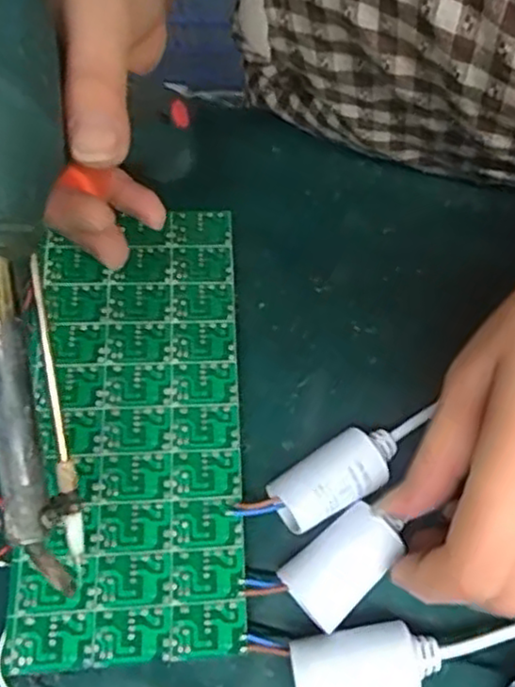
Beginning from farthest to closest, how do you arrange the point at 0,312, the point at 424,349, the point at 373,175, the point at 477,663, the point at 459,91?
the point at 373,175, the point at 424,349, the point at 477,663, the point at 459,91, the point at 0,312

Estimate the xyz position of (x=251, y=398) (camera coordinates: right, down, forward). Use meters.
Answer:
(-0.002, 0.024, 0.297)

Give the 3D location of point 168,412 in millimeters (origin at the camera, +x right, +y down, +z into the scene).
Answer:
(-36, 28, 285)

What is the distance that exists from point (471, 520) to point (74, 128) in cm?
17.3

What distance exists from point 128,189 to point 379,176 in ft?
0.431

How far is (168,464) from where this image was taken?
27.6 centimetres

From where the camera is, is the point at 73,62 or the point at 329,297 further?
the point at 329,297

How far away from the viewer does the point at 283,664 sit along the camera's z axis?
0.839 feet

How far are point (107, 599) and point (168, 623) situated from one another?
2.4 cm

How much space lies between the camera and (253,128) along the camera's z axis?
0.354 meters

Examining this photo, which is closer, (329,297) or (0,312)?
(0,312)

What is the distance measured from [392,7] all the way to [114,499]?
200 mm

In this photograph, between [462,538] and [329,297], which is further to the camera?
[329,297]

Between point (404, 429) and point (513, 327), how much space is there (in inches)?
2.82

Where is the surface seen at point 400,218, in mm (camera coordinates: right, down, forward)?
(70, -61, 330)

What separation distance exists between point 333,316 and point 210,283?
5.8cm

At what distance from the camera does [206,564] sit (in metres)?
0.262

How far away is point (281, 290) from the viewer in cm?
31.9

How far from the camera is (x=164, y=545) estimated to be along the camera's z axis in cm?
26.4

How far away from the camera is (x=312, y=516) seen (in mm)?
253

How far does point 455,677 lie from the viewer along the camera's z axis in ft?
0.820

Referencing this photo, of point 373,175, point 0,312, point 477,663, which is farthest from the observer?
point 373,175

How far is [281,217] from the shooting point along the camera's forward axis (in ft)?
1.090
